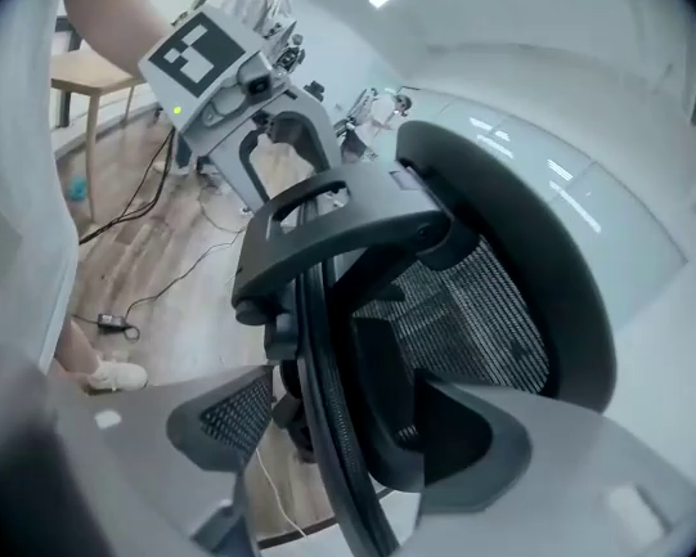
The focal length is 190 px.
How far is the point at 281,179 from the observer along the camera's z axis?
2.21 meters

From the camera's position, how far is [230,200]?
59.68 inches

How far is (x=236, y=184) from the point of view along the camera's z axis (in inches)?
5.86

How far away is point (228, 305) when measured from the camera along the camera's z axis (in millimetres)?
1039

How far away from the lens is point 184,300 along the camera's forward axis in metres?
0.87

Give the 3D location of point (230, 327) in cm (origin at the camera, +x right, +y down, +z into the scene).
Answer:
(-65.8, 27.6, 97.9)

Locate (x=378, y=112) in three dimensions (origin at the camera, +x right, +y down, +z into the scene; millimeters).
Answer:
(389, -2077, 1982)

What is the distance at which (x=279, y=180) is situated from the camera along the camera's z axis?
216.7cm

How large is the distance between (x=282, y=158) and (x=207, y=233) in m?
1.97

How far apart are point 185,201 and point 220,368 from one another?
1.26m

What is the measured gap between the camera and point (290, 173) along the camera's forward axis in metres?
2.42

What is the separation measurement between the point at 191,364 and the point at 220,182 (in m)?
1.61

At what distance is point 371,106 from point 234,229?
7.097 feet

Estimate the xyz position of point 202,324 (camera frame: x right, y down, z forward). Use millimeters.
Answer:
(-770, 246, 874)

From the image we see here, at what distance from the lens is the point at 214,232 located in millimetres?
1234

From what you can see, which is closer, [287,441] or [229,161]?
[229,161]

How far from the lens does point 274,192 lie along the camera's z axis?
198.2 centimetres

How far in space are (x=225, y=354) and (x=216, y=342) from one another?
0.255ft

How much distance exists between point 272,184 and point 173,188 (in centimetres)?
109.3
